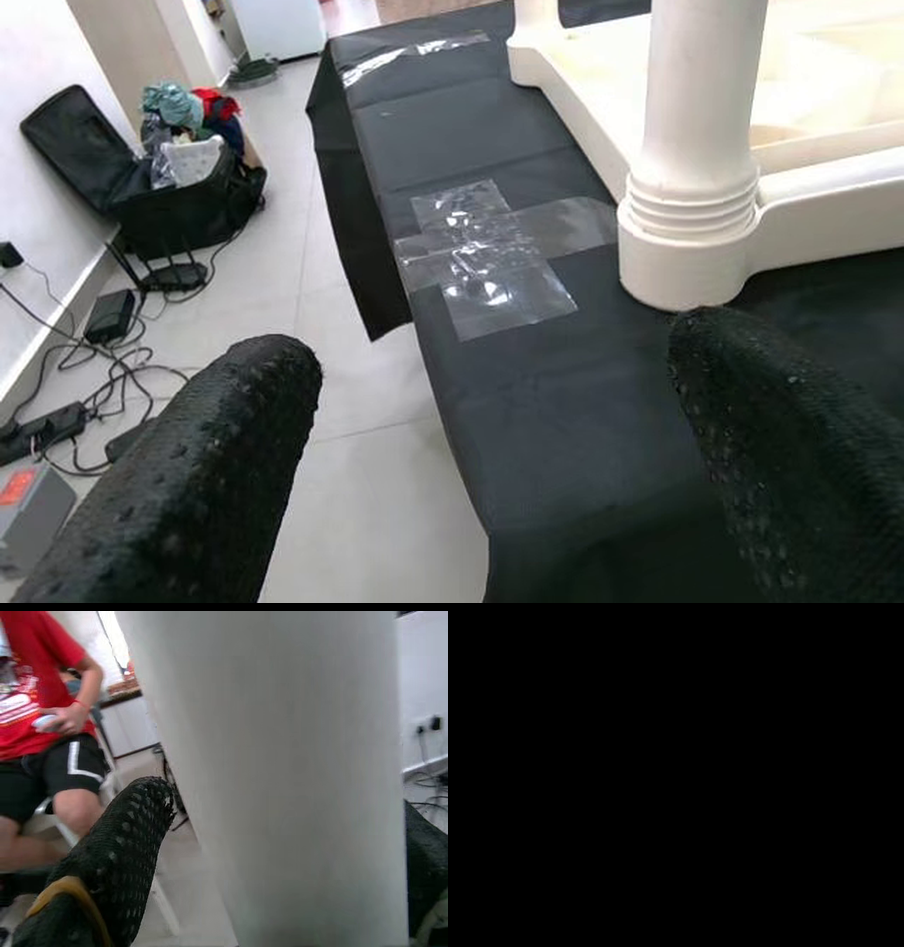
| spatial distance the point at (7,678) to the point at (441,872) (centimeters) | 109.2 |
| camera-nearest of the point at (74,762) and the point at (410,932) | point at (410,932) |
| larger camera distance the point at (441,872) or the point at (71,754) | point at (71,754) |
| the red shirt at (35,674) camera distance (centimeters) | 87.4 |
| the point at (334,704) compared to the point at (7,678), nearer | point at (334,704) |
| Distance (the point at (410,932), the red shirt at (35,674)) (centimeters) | 108.3 |
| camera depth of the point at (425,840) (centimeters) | 6.2 |
